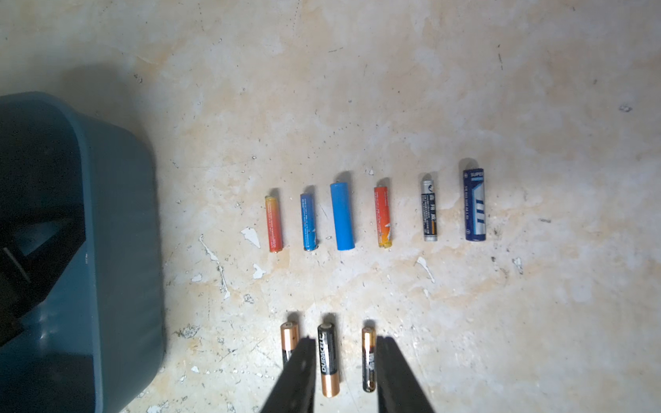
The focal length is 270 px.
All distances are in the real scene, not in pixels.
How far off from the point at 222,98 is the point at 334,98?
100 mm

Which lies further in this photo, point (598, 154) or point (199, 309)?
point (199, 309)

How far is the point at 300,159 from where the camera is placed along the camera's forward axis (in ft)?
0.725

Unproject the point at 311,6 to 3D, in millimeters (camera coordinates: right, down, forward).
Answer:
(-15, -153, 217)

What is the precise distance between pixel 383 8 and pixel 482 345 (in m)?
0.251

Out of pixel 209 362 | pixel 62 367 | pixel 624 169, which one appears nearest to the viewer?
pixel 624 169

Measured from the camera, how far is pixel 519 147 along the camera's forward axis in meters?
0.190

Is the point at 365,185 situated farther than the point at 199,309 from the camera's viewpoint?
No

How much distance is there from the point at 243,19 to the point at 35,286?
0.800ft

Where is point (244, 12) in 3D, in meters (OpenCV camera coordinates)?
(-0.074, -0.157, 0.229)

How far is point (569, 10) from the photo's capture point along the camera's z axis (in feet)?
0.599

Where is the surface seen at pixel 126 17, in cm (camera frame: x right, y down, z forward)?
(-19.4, -16.7, 25.2)

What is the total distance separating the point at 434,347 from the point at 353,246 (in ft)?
0.309

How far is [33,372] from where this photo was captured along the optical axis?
0.259 meters

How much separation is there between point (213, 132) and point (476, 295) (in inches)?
9.72

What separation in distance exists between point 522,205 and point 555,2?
135mm

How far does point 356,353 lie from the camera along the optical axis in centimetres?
21.4

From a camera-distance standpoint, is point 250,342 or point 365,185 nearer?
point 365,185

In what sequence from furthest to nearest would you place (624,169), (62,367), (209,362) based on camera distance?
(62,367) → (209,362) → (624,169)

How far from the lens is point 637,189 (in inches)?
6.95

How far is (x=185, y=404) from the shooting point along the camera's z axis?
0.805 feet

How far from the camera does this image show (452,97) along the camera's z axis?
0.198 metres

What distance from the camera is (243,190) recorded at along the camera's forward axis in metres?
0.231
